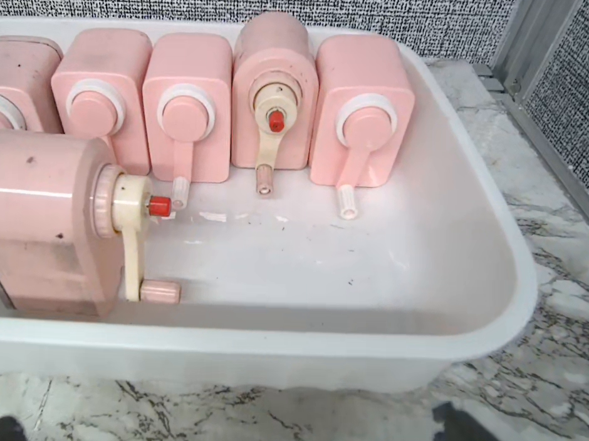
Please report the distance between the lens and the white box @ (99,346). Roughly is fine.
14 centimeters
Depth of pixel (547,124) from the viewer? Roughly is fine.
48 centimeters
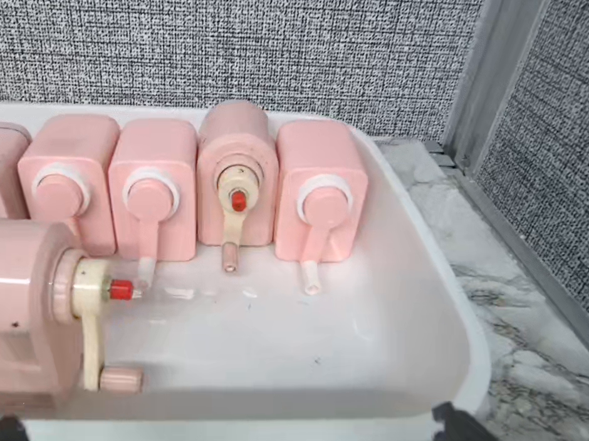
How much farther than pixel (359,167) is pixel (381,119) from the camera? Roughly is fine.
25 centimeters
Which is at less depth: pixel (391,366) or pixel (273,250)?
pixel (391,366)
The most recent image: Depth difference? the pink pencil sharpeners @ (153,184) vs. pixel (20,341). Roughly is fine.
8 centimeters
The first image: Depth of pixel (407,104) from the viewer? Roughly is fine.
26 centimeters
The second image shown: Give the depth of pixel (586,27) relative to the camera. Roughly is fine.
40 centimeters
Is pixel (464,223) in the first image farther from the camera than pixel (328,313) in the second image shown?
no
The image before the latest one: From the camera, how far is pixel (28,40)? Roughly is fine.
25 centimeters
